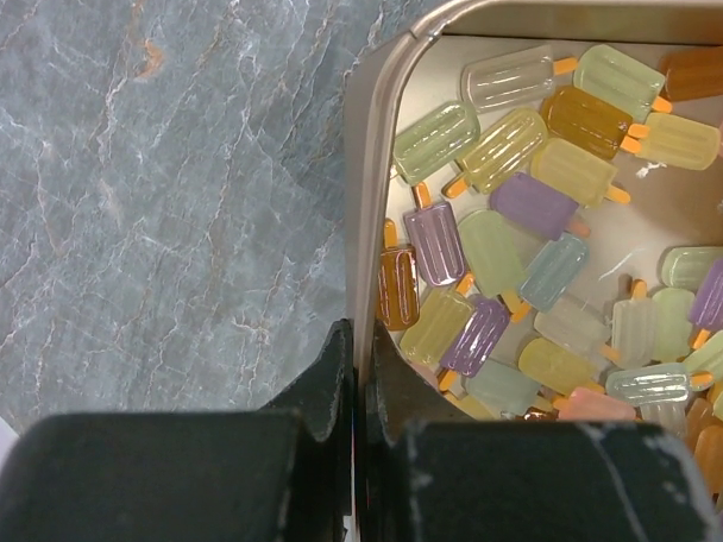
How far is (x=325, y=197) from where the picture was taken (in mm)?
218

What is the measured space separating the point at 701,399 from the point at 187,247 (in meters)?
0.235

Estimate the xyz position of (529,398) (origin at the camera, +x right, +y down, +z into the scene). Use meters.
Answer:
(0.059, 0.045, 0.163)

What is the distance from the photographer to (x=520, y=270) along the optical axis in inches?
5.85

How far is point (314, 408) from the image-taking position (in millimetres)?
80

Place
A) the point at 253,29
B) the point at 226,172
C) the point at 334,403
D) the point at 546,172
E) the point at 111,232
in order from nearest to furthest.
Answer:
the point at 334,403 < the point at 546,172 < the point at 253,29 < the point at 226,172 < the point at 111,232

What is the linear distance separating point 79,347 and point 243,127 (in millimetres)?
175

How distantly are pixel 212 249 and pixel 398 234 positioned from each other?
0.422ft

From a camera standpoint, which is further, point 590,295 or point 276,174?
point 276,174

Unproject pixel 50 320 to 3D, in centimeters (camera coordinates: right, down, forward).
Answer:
(-18.9, 3.0, 28.4)

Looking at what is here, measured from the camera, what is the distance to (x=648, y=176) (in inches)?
5.75

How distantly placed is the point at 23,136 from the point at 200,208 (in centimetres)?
11.1

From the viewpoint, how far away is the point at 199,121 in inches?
8.82

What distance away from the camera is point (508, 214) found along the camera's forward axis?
0.144 meters

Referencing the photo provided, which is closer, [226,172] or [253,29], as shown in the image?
[253,29]

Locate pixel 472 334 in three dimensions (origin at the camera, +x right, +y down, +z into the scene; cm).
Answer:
(3.7, 2.1, 15.5)

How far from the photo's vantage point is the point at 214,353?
259 millimetres

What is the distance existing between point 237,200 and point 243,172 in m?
0.014

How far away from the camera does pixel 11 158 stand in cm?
25.8

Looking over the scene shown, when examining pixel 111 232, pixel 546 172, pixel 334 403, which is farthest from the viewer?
pixel 111 232

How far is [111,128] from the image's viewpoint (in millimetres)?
237

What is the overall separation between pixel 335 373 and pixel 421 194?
0.067 metres

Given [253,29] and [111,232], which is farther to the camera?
[111,232]
